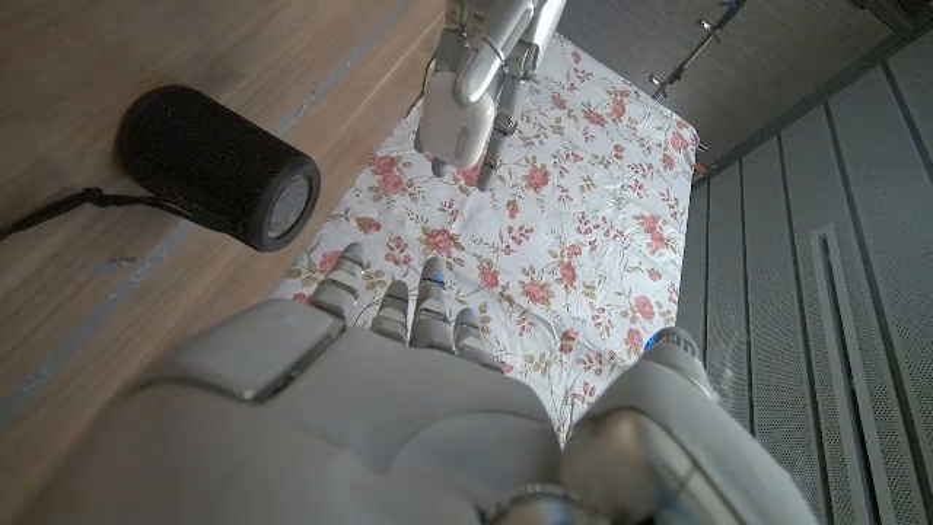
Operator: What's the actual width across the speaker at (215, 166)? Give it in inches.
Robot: approx. 3.1 in
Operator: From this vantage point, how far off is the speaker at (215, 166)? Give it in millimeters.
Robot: approx. 218 mm
